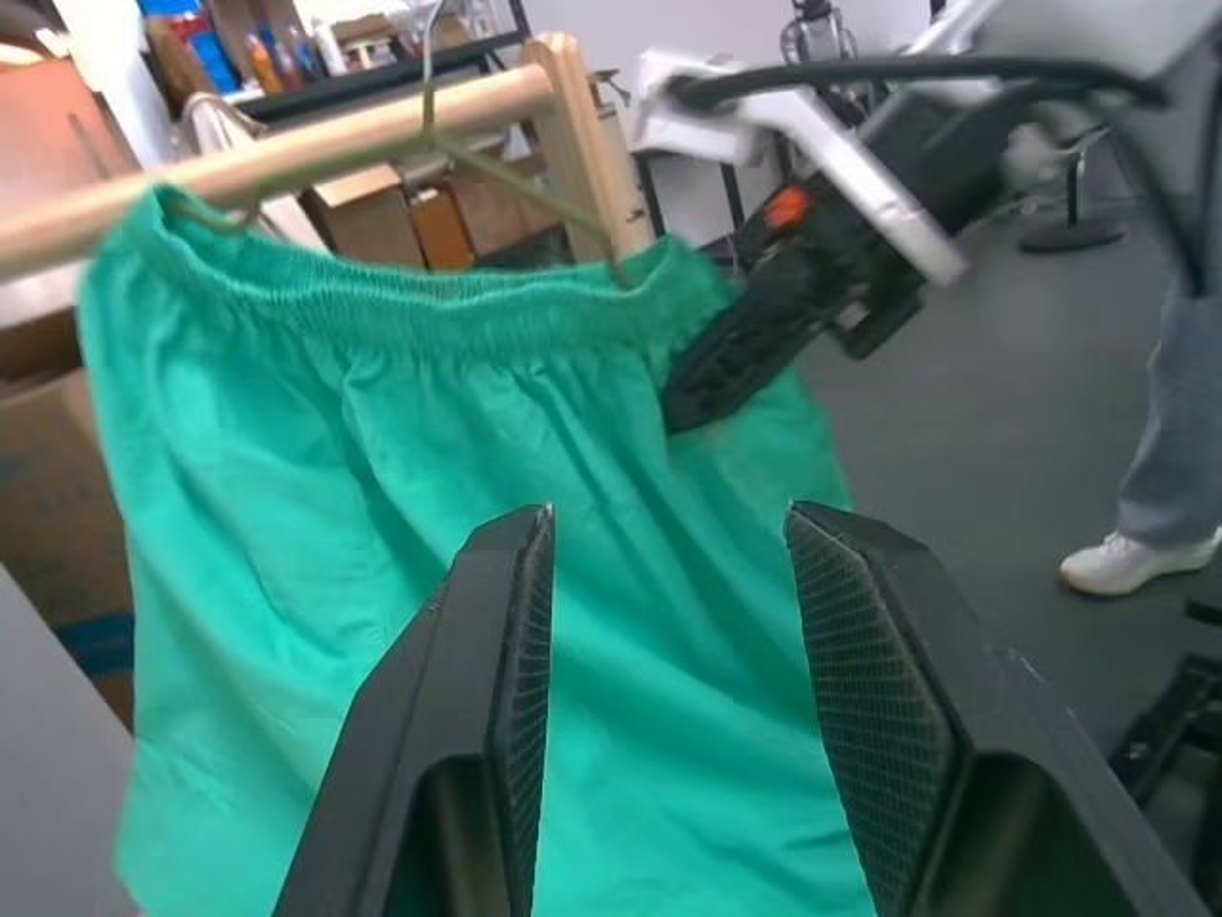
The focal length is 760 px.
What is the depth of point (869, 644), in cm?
7.4
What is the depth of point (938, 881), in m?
0.066
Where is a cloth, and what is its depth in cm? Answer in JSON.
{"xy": [316, 419], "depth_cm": 26.5}
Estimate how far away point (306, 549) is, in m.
0.256
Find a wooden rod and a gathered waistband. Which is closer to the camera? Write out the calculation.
Wooden rod: pixel (58, 230), depth ≈ 28.9 cm
Gathered waistband: pixel (478, 314), depth ≈ 25.8 cm
Depths: 25.8 < 28.9
Closer to the camera: gathered waistband
